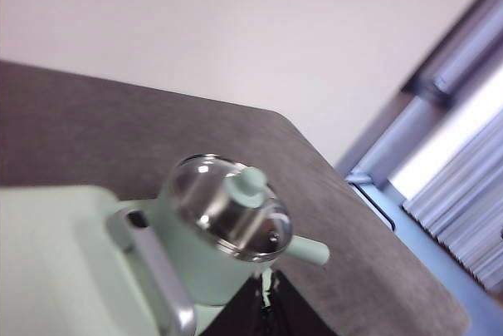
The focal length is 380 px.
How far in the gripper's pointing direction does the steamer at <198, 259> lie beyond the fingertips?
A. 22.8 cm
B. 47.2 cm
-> A. 22.8 cm
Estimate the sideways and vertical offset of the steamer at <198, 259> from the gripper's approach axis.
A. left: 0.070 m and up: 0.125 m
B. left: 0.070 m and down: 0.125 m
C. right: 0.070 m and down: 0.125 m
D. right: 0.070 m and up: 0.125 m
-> B. left: 0.070 m and down: 0.125 m
